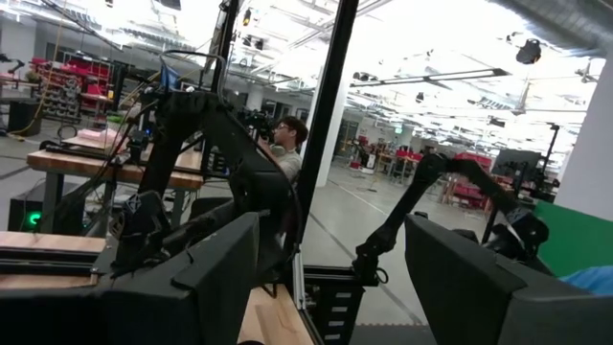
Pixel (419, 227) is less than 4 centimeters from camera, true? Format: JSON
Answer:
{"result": false}
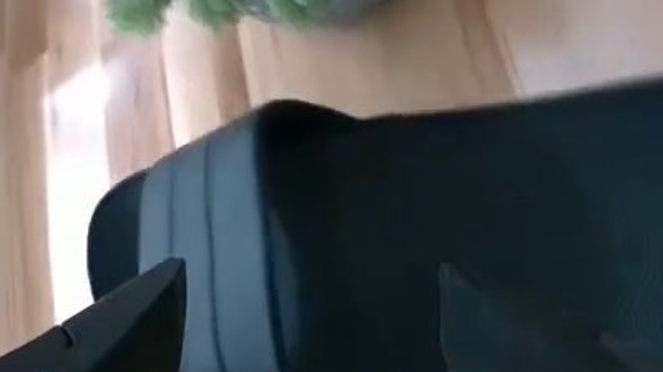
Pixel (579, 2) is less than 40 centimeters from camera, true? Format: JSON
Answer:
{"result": true}
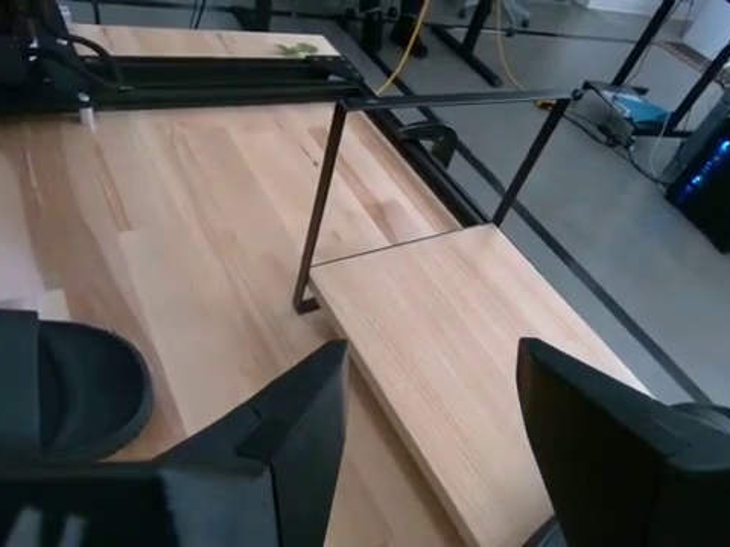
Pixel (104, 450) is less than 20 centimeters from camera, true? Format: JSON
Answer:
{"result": false}
